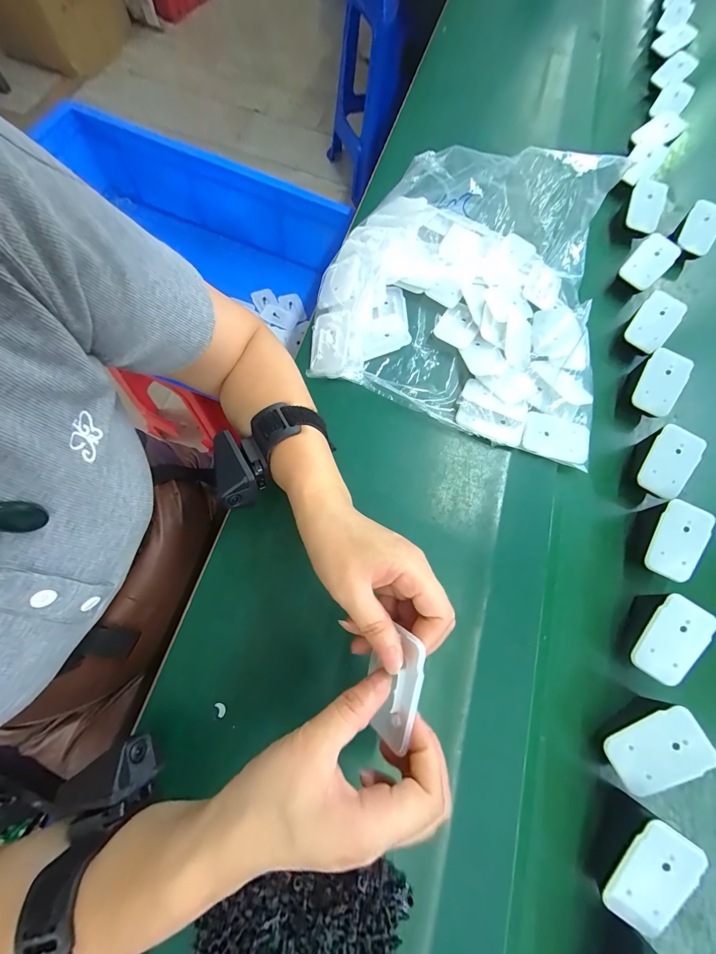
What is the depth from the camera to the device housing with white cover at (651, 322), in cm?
37.6
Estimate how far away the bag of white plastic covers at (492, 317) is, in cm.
35.0
